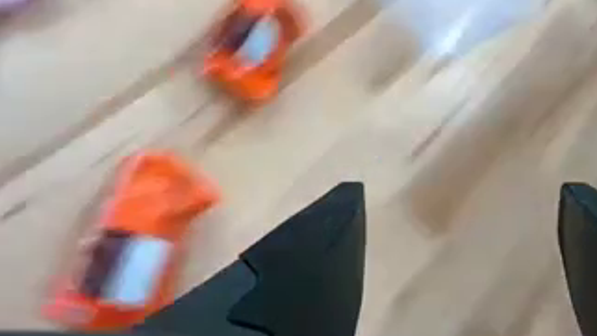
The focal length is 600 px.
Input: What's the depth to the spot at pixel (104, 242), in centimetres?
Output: The spot at pixel (104, 242) sits about 28.3 cm away.
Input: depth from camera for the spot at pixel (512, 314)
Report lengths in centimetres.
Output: Estimated at 37.8 cm.
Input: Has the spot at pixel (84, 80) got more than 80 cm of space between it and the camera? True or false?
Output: false
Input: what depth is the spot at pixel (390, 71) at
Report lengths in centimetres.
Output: Depth: 40.4 cm.
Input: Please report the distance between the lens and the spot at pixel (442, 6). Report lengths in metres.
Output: The spot at pixel (442, 6) sits about 0.443 m away.
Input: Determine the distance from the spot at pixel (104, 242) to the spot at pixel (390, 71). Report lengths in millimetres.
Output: Roughly 211 mm in a straight line.
